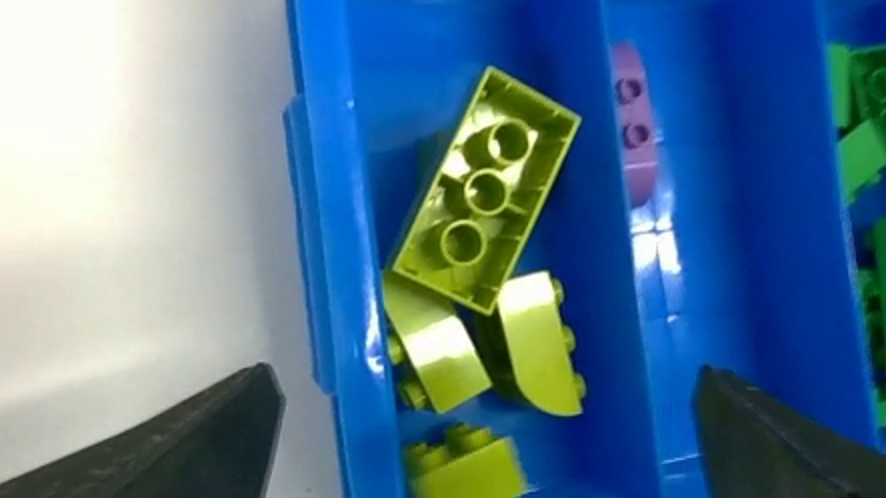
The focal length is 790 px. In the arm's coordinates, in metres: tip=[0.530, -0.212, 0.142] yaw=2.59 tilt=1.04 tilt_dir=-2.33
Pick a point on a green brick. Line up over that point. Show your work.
Green brick: at (483, 201)
Spot straight below the gripper: (391, 388)
Offset right in the image ≈ 0.020 m
Offset up in the image ≈ 0.053 m
Image right, in the arm's axes = (cos(yaw), sin(yaw)) = (cos(2.59), sin(2.59)) = (-0.852, 0.524)
Image up, in the arm's axes = (-sin(yaw), cos(yaw)) = (-0.524, -0.852)
Move = offset right · image right + offset up · image up = 0.020 · (-0.852, 0.524) + 0.053 · (-0.524, -0.852) = (-0.045, -0.035) m
Goal = tip + move = (0.530, -0.212) + (-0.045, -0.035) = (0.485, -0.247) m
Length of the move = √((-0.045)² + (-0.035)²) = 0.057 m
Lined up already (within 0.02 m)? 0.057 ≥ 0.02, so no
